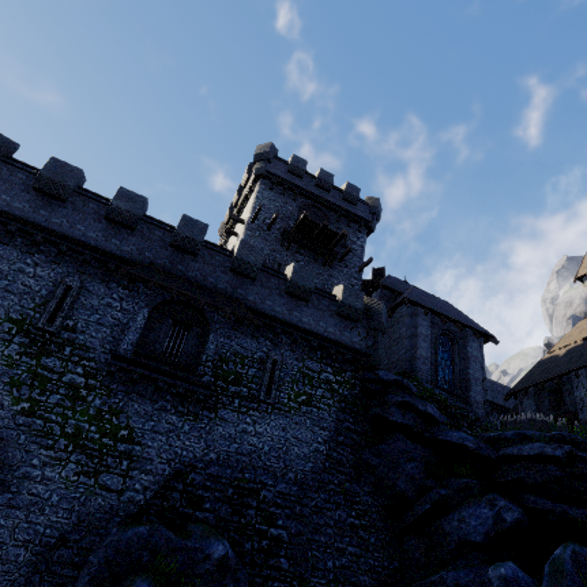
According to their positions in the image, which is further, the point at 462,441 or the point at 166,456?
the point at 462,441

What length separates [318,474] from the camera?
61.4 feet

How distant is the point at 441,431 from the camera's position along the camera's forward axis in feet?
67.9

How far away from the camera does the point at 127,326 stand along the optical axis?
18535mm

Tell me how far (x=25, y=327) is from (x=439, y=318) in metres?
21.7

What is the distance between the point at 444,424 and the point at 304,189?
21.4 meters

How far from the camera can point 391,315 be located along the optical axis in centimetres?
2677

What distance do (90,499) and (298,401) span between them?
924 cm

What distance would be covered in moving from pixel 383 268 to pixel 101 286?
23.4 m

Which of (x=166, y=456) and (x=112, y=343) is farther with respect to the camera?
(x=112, y=343)

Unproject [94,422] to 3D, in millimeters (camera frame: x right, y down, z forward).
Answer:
(-7389, 4872, 16158)

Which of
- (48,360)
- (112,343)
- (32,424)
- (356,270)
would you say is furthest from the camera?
(356,270)

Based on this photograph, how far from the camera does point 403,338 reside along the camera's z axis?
25077 mm

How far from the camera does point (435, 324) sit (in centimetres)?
2640

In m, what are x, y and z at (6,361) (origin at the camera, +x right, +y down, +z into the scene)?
(-10.44, 2.53, 16.02)

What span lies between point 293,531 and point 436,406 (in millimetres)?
10076

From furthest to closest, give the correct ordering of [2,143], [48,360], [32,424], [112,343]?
[2,143] > [112,343] > [48,360] > [32,424]

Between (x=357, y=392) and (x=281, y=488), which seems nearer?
(x=281, y=488)

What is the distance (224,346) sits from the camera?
1991 centimetres

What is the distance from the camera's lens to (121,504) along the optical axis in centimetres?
1519

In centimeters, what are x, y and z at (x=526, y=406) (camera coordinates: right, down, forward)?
(1628, 793, 2947)

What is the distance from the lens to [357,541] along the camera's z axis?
1732 centimetres

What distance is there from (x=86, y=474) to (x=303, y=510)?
330 inches
